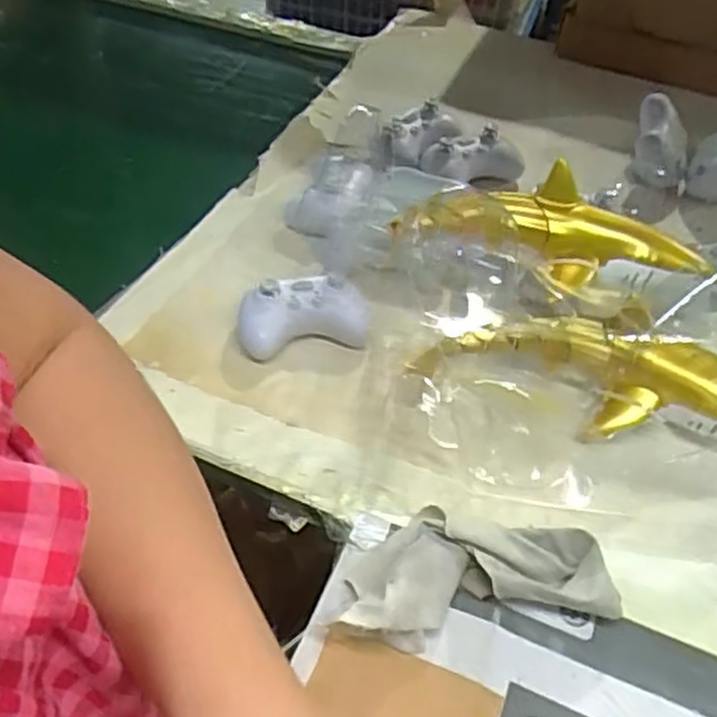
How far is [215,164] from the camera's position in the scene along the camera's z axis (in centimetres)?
100.1

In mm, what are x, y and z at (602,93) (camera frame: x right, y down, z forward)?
(339, -369, 1042)

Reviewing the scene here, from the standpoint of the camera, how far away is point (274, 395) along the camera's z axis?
0.596 metres

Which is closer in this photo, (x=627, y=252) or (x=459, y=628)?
(x=459, y=628)

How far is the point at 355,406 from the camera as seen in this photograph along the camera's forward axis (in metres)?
0.597

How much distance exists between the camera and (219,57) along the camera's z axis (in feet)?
3.328

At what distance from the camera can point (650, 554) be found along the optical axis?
522 millimetres

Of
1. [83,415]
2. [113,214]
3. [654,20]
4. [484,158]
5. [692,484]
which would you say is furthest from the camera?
[113,214]

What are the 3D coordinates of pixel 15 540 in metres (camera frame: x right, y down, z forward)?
(-0.085, 0.045, 0.179)

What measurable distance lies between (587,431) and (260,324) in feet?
0.914

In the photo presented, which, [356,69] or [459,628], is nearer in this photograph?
[459,628]

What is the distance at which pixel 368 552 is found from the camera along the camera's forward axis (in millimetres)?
504

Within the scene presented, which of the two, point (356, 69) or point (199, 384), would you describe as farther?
point (356, 69)

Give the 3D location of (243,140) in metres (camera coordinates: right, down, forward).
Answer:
(-0.150, -0.282, 0.949)

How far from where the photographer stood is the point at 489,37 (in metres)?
1.053

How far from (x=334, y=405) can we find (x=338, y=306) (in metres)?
0.087

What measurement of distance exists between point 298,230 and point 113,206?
1.637 ft

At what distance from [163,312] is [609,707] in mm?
457

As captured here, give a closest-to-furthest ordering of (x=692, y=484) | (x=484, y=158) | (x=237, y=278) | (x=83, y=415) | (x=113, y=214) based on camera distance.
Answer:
(x=83, y=415), (x=692, y=484), (x=237, y=278), (x=484, y=158), (x=113, y=214)

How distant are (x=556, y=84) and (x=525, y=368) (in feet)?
1.916

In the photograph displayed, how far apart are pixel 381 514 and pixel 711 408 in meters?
0.257

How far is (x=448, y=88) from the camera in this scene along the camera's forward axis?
1003 millimetres

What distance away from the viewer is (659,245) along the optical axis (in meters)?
0.591
